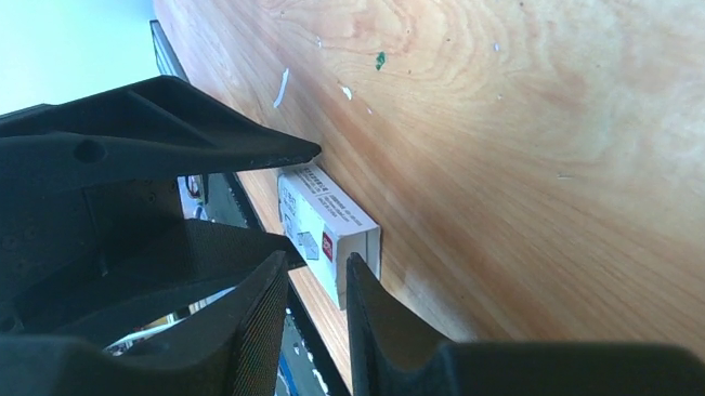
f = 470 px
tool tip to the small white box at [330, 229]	1.1cm.
